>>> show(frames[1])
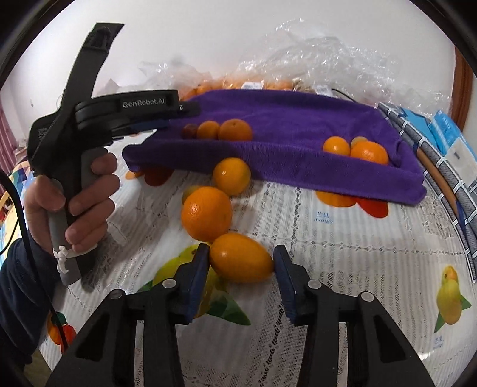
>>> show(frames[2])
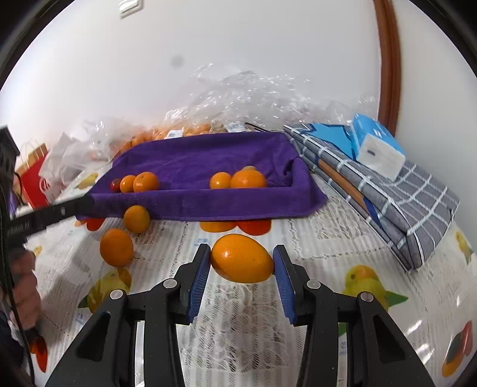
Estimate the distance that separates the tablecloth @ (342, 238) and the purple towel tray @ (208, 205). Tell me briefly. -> Approximately 0.15m.
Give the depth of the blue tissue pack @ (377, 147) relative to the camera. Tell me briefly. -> Estimated at 0.23m.
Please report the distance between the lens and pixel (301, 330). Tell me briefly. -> Maybe 0.11m.
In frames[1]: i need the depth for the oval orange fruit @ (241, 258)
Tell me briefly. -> I'd say 0.10m.
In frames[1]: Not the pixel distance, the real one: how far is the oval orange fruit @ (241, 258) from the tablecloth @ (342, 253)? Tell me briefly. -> I get 0.08m.
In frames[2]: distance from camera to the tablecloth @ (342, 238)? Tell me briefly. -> 0.18m.
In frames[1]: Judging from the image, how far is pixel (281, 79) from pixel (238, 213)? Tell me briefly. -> Approximately 0.35m.
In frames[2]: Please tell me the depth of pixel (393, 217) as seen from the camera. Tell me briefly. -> It's 0.15m away.
